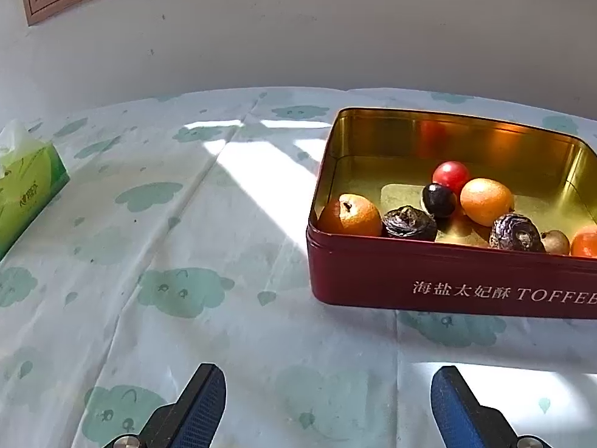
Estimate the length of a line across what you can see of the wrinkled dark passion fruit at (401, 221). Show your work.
True size ≈ 3.5 cm
Edge pixels: (382, 220), (436, 225)
Size in the image = √((436 - 382)² + (225 - 220)²) = 54 px
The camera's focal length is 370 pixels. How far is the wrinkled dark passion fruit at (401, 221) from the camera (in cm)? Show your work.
Distance = focal length × true size / size in the image = 370 × 3.5 / 54 = 24.0 cm
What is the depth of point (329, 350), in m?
0.198
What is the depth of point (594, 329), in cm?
19.5
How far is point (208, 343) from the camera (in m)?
0.201
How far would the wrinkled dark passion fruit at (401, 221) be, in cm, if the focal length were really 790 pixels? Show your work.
Distance = focal length × true size / size in the image = 790 × 3.5 / 54 = 51.2 cm
